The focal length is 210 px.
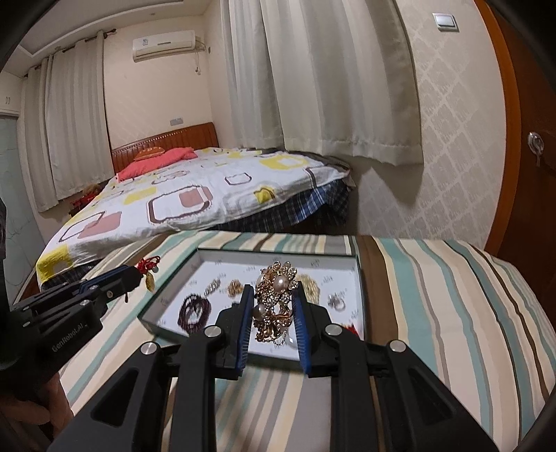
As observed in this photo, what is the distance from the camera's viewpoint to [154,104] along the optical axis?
1987mm

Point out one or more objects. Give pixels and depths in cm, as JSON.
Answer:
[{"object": "small gold pendant", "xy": [149, 280], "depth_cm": 16.5}]

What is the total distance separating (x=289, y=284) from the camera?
11.9cm

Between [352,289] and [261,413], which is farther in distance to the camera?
[352,289]

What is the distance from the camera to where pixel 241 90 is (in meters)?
1.323

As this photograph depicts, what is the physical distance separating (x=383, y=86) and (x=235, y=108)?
136.6 centimetres

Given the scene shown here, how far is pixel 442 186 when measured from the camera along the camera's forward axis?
23.08 inches

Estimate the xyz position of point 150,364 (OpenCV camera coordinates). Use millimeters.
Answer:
(-39, 41, 52)

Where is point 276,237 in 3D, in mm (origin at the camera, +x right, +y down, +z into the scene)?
(13, -1, 535)

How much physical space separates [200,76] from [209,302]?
299.5cm

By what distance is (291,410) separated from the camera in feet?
0.587

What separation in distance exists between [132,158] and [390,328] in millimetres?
2849

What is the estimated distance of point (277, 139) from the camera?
1307 millimetres

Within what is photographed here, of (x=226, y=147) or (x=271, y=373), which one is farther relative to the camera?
(x=226, y=147)

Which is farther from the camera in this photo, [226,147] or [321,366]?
[226,147]

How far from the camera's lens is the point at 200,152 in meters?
2.294

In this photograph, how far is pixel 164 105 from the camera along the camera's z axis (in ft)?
6.766

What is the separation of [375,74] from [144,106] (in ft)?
8.616
